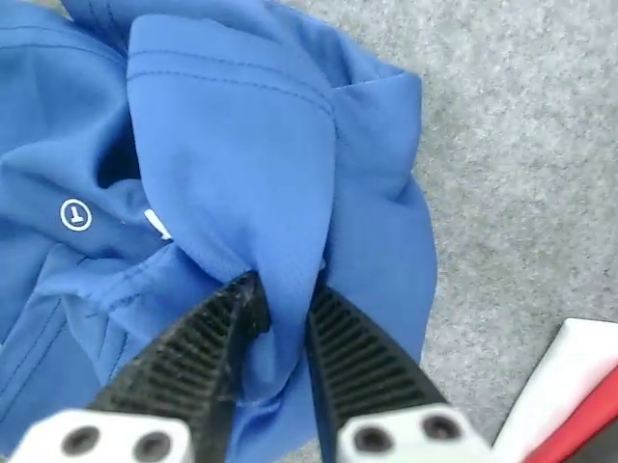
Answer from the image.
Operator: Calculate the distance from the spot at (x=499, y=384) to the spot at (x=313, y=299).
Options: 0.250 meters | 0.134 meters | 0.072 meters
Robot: 0.134 meters
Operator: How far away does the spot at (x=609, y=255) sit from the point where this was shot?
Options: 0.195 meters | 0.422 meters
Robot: 0.195 meters
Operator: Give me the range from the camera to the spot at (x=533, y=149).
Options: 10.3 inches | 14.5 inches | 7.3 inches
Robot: 7.3 inches
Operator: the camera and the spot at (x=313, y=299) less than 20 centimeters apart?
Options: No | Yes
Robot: Yes
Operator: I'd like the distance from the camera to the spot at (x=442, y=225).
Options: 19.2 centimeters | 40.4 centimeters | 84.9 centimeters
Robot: 19.2 centimeters
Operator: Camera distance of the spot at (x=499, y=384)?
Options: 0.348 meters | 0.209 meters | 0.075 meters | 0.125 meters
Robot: 0.209 meters
